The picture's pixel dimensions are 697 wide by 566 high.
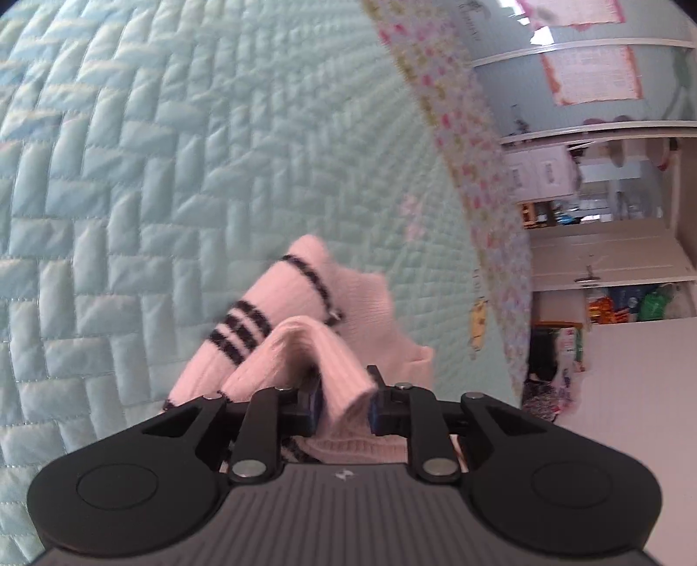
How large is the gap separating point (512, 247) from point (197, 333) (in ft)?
3.137

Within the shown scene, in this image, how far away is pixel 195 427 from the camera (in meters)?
0.075

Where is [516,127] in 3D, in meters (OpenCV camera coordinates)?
(1.086, -1.043, 1.618)

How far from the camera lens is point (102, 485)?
0.045 metres

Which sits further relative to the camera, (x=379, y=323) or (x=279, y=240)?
(x=379, y=323)

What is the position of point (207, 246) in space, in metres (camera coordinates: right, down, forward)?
(-0.064, -0.023, 0.143)

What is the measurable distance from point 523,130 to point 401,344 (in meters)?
2.034

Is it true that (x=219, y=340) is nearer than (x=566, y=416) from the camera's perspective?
Yes

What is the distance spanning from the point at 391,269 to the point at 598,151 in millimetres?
2547

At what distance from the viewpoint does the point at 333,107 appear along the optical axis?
224 millimetres

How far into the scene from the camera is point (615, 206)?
2.271m

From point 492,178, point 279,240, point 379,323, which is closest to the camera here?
point 279,240

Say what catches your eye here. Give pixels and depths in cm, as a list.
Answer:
- cream knit sweater (357, 296): 21.0 cm
- pale green quilted bedspread (174, 174): 12.8 cm
- door (610, 257): 198.4 cm

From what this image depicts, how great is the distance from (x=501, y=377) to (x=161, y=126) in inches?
29.42

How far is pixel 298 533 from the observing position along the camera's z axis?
44mm

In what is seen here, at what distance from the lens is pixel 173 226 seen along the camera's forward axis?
0.421ft

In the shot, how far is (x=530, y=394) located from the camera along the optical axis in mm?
1462

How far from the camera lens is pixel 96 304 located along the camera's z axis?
0.099 meters
